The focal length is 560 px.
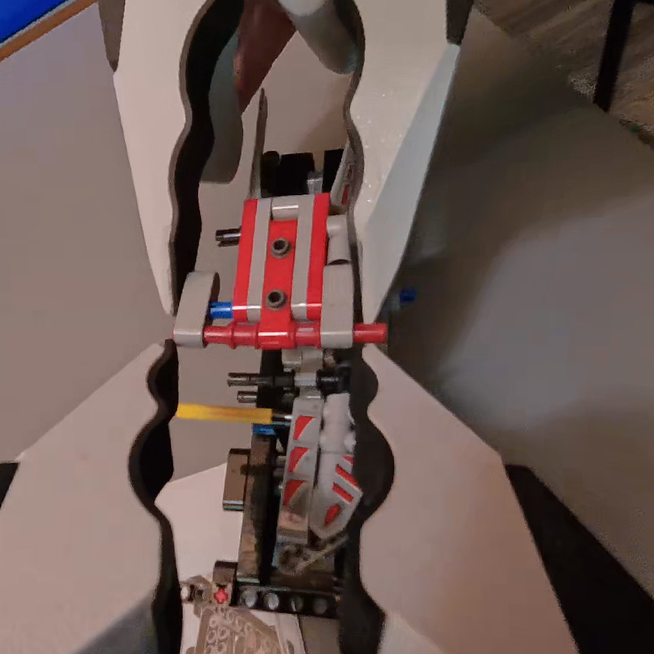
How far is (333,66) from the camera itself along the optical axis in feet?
0.696

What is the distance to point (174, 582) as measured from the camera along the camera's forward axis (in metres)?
0.071

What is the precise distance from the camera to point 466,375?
22.5cm

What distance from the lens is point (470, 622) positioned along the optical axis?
6.7cm

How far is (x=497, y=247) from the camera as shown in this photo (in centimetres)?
25.4

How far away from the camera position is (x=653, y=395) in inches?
8.15

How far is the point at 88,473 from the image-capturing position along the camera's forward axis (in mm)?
85

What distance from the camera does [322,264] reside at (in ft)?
0.496
